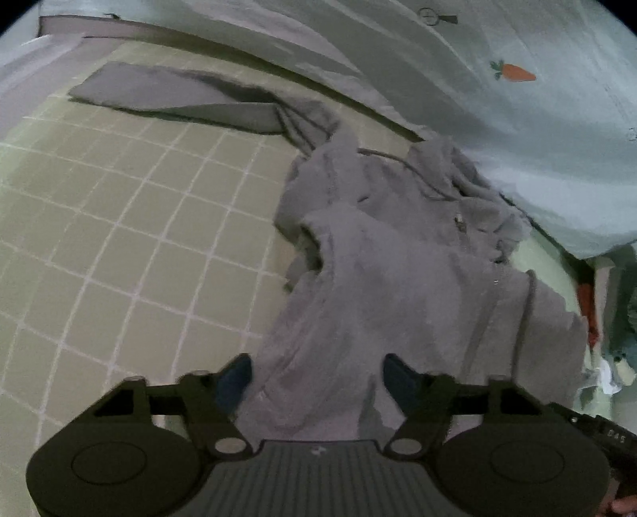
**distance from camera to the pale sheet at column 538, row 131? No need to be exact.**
0.35 m

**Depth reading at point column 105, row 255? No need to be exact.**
0.17 m

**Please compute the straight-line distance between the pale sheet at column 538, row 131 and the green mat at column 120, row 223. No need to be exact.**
0.57 m

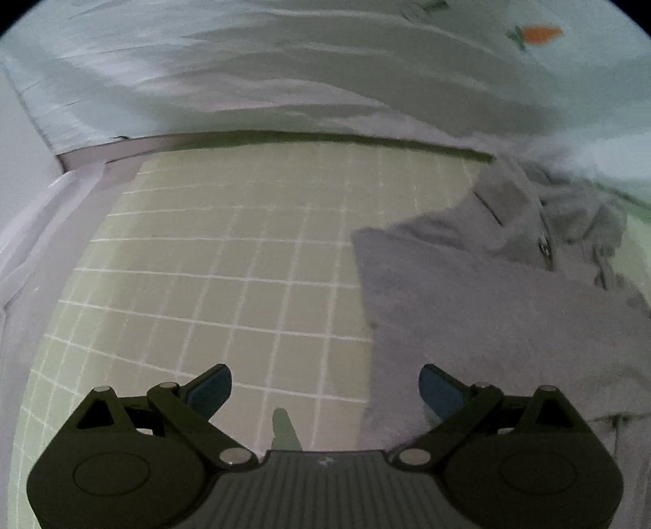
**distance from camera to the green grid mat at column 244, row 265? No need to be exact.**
0.27 m

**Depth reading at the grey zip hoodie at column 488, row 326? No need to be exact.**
0.21 m

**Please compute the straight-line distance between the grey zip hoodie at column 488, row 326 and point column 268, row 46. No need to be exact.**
0.38 m

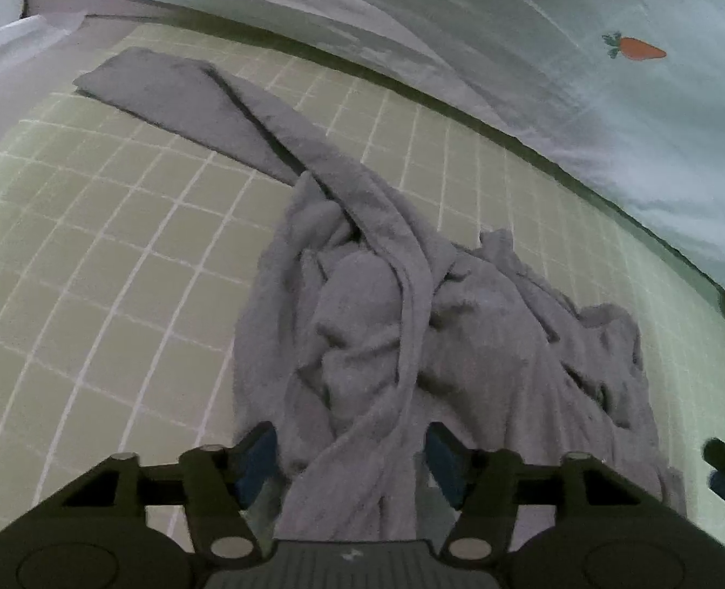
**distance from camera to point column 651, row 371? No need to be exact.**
0.35 m

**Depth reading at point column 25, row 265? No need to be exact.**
0.20 m

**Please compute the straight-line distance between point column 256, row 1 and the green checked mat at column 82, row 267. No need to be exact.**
0.34 m

